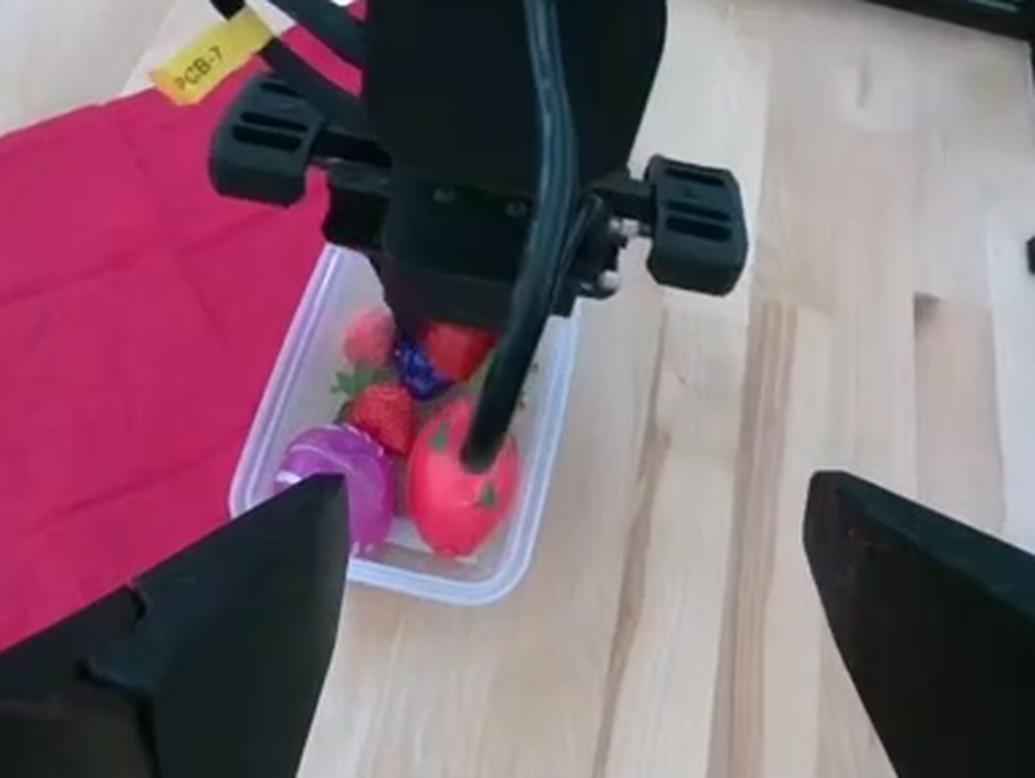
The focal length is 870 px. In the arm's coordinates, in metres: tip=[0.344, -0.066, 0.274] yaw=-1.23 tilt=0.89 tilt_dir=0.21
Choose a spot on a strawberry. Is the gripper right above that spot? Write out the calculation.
Strawberry: at (376, 411)
Going straight down, the gripper lands at: (429, 767)
Gap right in the picture: about -0.031 m
Gap up in the picture: about 0.142 m
Picture right, in the arm's axes = (cos(yaw), sin(yaw)) = (cos(-1.23), sin(-1.23)) = (0.334, -0.942)
Picture up, in the arm's axes = (-sin(yaw), cos(yaw)) = (0.942, 0.334)
Move = gap right * picture right + gap up * picture up = -0.031 * (0.334, -0.942) + 0.142 * (0.942, 0.334) = (0.123, 0.077) m
New position = tip + move = (0.344, -0.066) + (0.123, 0.077) = (0.467, 0.011) m
Length of the move = sqrt(0.123^2 + 0.077^2) = 0.145 m
Lined up (within 0.02 m)? 0.145 >= 0.02, so no
